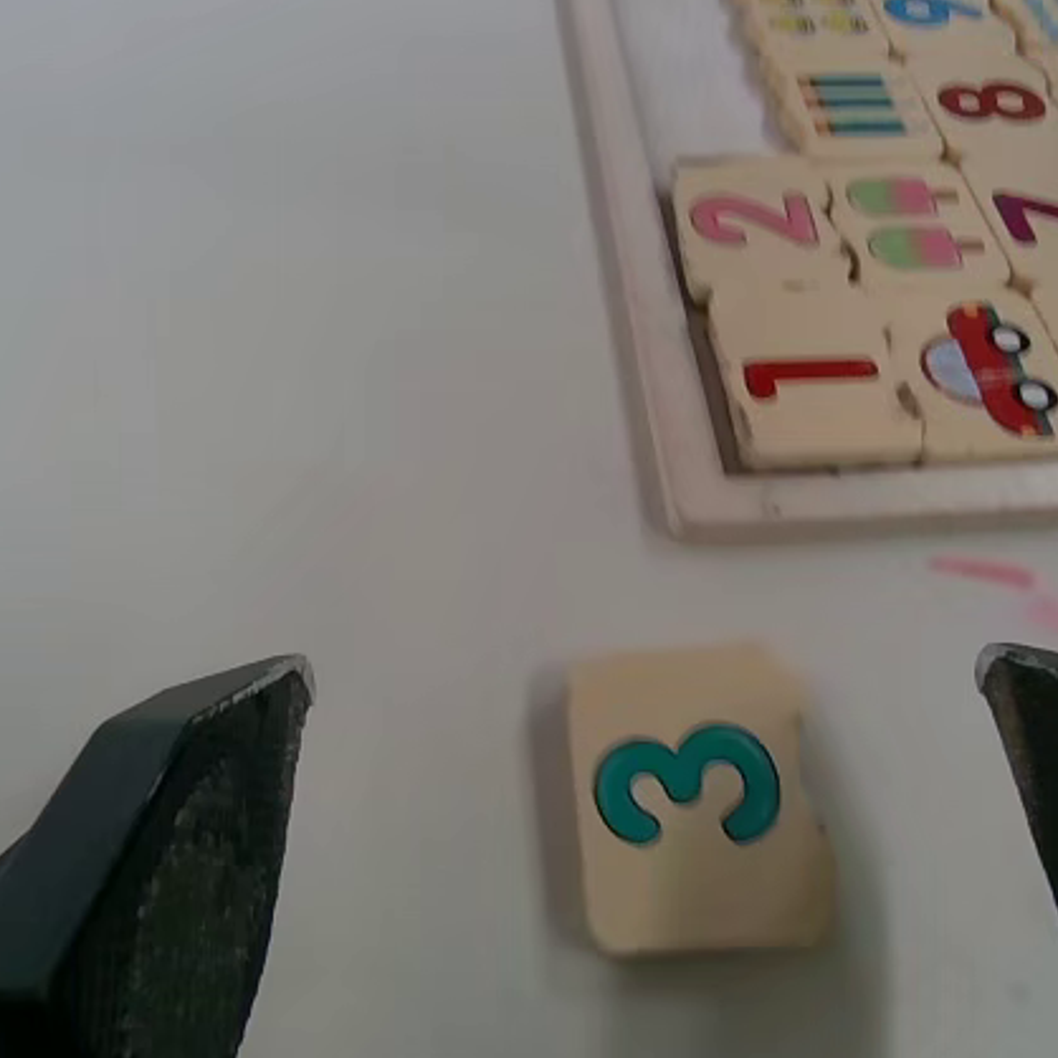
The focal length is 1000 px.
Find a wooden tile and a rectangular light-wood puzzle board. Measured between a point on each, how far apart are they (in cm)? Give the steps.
Wooden tile: pixel (704, 854), depth ≈ 10.8 cm
Rectangular light-wood puzzle board: pixel (958, 264), depth ≈ 16.4 cm
Difference across the image ≈ 9.6 cm
Depth difference = 16.4 - 10.8 = 5.6 cm
Total distance = √(difference across the image² + depth difference²) = √(9.6² + 5.6²) = 11.1 cm
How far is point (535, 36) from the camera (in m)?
0.210
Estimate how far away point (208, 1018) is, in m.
0.073
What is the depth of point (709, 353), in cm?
15.7
